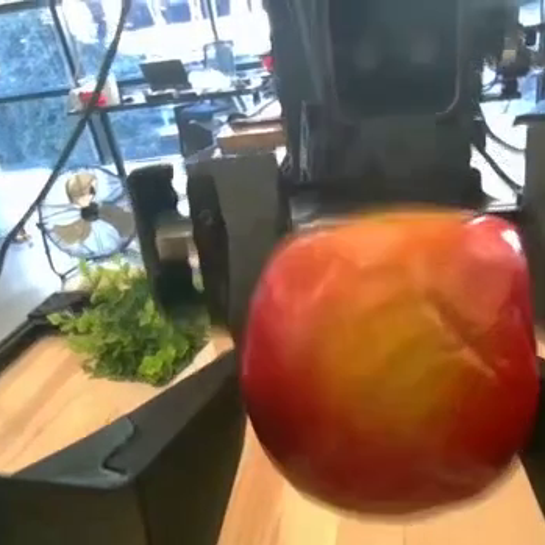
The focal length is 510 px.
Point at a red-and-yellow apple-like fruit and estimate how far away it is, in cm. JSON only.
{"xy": [392, 383], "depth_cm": 8.2}
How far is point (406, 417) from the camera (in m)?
0.082
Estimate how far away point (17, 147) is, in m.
4.178
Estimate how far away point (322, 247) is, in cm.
8.9
